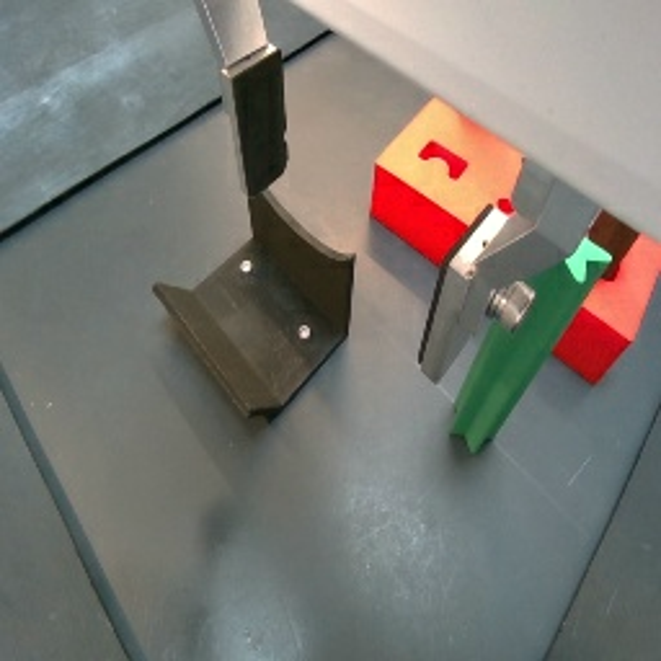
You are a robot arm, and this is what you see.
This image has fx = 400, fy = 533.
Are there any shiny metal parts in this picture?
Yes, there are.
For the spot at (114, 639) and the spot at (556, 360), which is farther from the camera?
the spot at (556, 360)
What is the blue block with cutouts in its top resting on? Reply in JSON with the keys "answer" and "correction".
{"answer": "a grey surface", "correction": "The block with cutouts is red, not blue."}
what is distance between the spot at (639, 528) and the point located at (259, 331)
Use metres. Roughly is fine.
0.28 metres
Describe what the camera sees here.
A gripper with two metal fingers hangs over a grey surface. Below it are a black curved holder fixed down with two screws, a red block with shaped cutouts in its top, and a long green piece with notched ends. The green piece stands at a slant near the right-hand finger.
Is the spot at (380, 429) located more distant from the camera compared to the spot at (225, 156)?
no
